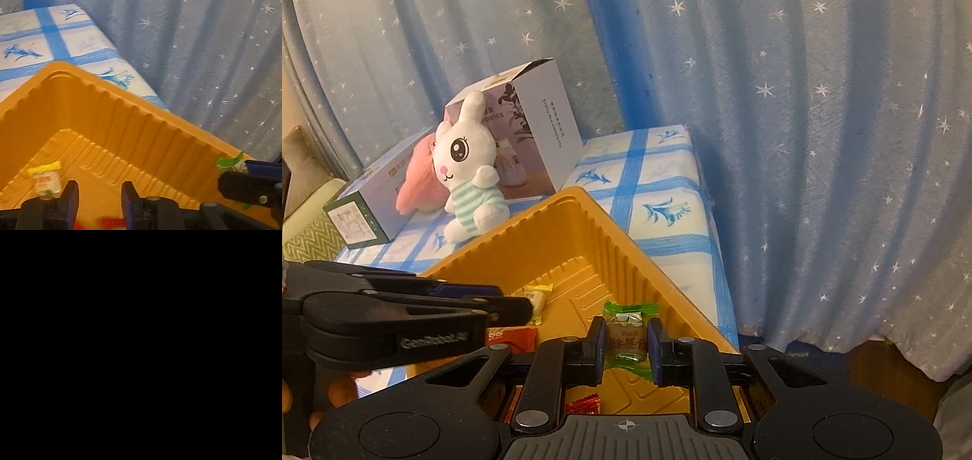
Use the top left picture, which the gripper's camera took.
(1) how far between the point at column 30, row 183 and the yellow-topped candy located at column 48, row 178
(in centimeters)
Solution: 2.3 cm
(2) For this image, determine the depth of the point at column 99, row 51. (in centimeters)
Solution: 39.5 cm
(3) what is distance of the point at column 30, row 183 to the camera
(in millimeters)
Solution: 230 mm
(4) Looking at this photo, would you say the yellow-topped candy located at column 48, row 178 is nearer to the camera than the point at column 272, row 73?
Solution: yes
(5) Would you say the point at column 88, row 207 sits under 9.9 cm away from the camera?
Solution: no
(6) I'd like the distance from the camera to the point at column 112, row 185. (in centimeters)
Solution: 24.9 cm
